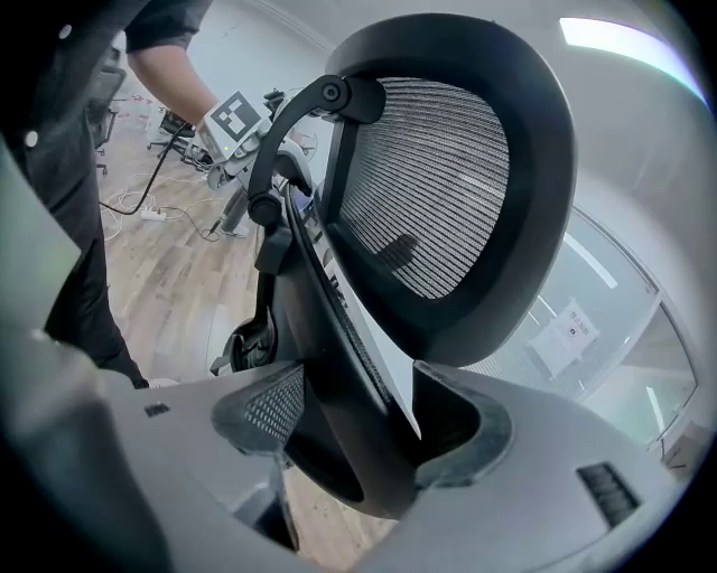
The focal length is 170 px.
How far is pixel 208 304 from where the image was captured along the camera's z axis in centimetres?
78.6

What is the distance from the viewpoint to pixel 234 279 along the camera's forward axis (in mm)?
1023

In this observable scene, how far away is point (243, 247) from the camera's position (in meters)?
1.264

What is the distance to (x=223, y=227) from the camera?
1237 millimetres

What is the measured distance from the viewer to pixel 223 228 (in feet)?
4.028

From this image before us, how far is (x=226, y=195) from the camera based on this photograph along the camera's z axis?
5.116ft

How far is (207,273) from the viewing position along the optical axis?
89.4cm
